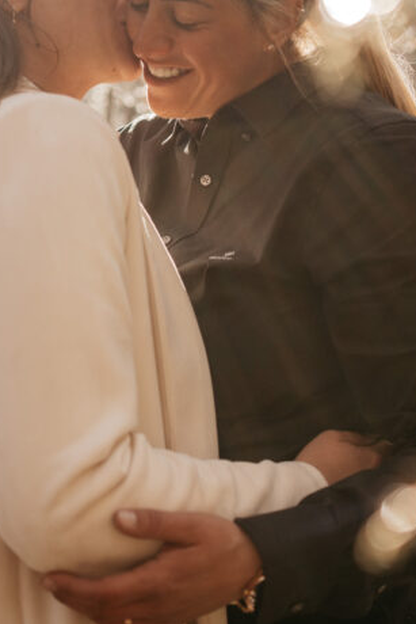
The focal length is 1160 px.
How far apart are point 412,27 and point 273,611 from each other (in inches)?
275

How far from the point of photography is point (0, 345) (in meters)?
1.44

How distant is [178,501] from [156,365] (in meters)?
0.26

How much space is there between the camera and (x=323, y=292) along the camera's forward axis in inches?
70.9

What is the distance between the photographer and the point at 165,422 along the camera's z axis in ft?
5.63

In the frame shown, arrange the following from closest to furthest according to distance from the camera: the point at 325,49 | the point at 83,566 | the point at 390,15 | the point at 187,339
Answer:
the point at 83,566, the point at 187,339, the point at 325,49, the point at 390,15

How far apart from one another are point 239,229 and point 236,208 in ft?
0.22

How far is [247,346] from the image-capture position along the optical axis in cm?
184

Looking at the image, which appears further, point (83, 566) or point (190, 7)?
point (190, 7)

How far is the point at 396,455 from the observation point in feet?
5.49

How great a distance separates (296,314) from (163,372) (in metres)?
0.24

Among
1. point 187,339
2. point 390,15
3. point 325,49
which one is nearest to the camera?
point 187,339

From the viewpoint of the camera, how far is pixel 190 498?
1529 mm

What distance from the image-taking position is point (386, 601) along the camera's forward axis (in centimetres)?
189

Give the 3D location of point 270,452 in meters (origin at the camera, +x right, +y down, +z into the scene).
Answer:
(0.10, 0.21, 1.83)

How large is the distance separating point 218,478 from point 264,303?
34 centimetres

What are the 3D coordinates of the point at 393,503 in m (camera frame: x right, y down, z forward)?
(0.25, 0.26, 1.63)

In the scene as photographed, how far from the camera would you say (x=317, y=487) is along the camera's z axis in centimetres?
169

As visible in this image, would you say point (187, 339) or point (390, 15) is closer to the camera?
point (187, 339)

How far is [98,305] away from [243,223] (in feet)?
1.63

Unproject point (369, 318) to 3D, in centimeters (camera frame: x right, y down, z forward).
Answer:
(23, 1, 171)

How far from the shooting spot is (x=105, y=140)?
1.58 metres

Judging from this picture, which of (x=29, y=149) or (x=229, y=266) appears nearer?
(x=29, y=149)
